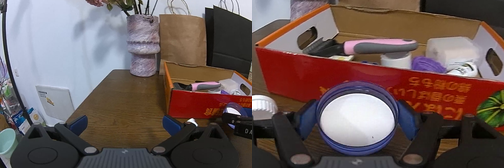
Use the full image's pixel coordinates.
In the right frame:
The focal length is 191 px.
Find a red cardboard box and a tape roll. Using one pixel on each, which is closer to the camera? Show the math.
Red cardboard box: at (383, 78), depth ≈ 17.6 cm
Tape roll: at (395, 59), depth ≈ 26.4 cm
Comparison: 17.6 < 26.4
Closer: red cardboard box
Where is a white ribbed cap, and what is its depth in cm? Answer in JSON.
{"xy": [259, 106], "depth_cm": 17.1}
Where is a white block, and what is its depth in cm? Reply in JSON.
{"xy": [452, 48], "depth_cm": 27.4}
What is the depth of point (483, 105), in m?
0.160
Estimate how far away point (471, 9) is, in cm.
33.4
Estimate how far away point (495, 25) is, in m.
0.328
